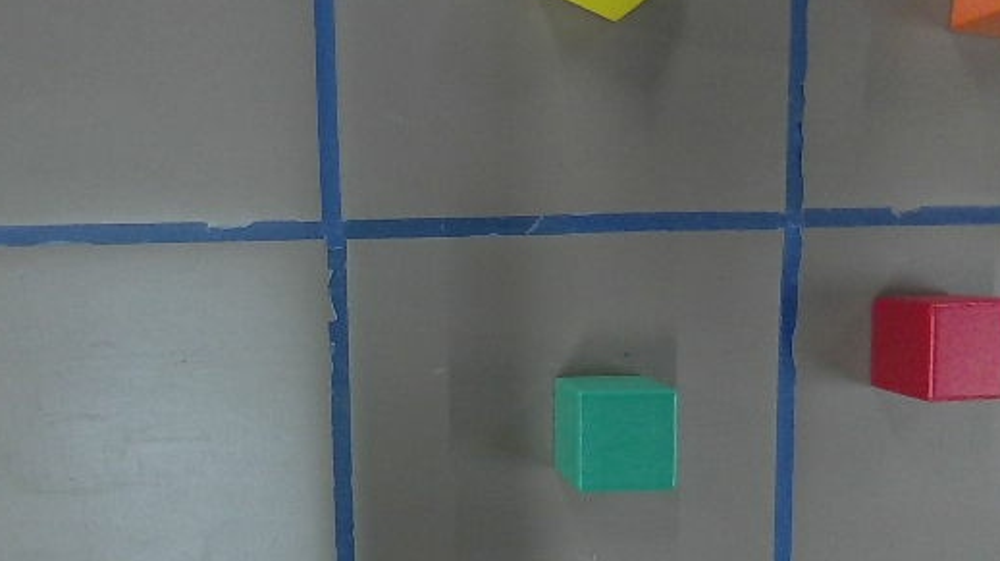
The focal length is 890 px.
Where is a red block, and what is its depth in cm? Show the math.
Location: (941, 347)
Opposite edges: (944, 400), (947, 296)
Size in the image = sqrt((947 - 944)^2 + (400 - 296)^2) = 104 px
True size: about 5.1 cm
Depth = focal length * true size / size in the image = 890 * 5.1 / 104 = 43.6 cm
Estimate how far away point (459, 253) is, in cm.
46.1
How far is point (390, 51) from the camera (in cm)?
44.7
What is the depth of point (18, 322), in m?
0.45
